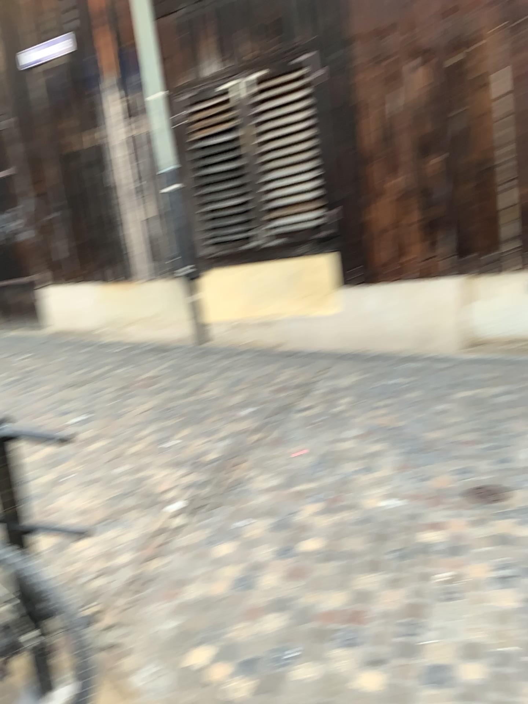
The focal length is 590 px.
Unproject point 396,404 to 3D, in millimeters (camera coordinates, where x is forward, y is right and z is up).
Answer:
(4441, 990, -411)

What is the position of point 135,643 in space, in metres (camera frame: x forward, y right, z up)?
(2.24, -0.50, -1.12)

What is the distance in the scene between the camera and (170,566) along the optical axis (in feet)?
8.82

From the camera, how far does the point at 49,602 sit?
167 cm

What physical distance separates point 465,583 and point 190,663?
43.2 inches

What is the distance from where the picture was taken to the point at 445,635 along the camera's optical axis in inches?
81.1

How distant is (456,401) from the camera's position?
4312mm

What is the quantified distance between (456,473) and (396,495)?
402 millimetres

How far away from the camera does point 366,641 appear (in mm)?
2088

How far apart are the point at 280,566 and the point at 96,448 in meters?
1.96

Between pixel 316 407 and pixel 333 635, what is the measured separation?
2.55 meters

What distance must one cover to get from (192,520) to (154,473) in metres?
0.67

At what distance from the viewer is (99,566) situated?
272cm

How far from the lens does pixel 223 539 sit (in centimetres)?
288

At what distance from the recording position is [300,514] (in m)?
3.03

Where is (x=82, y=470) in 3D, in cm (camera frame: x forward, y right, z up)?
(373, -116, -76)

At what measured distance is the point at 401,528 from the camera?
9.09ft
